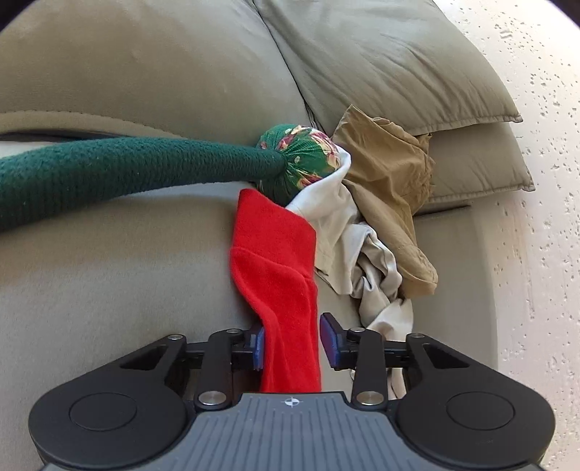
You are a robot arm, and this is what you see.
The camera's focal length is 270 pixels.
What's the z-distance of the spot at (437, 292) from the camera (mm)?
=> 495 mm
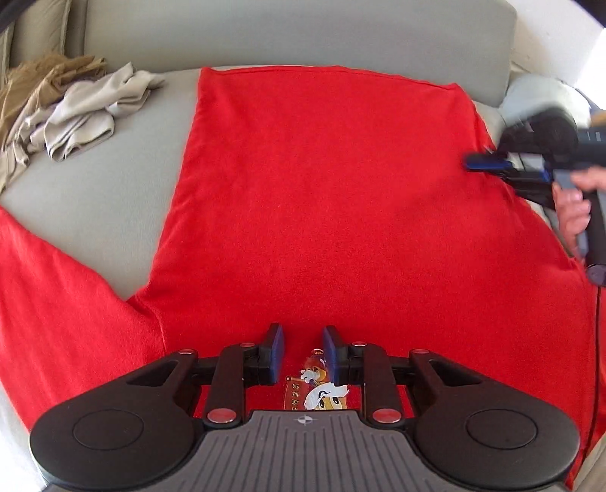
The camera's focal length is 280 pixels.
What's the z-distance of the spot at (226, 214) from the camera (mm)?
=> 208 mm
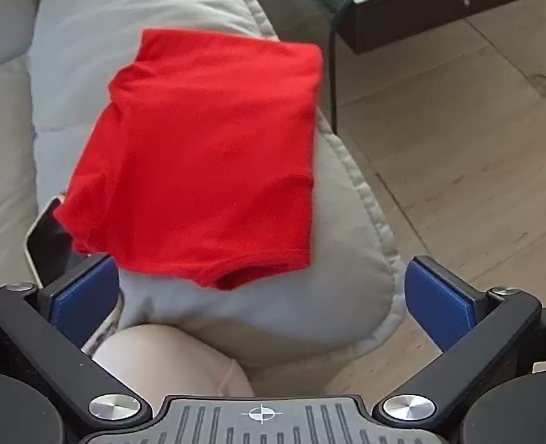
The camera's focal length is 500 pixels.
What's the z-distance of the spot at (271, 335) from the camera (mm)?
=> 396 mm
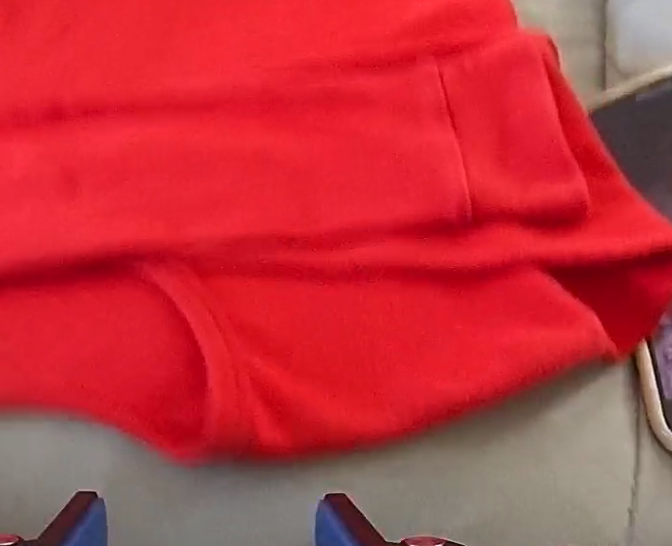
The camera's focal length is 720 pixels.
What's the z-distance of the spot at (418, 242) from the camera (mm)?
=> 245 mm
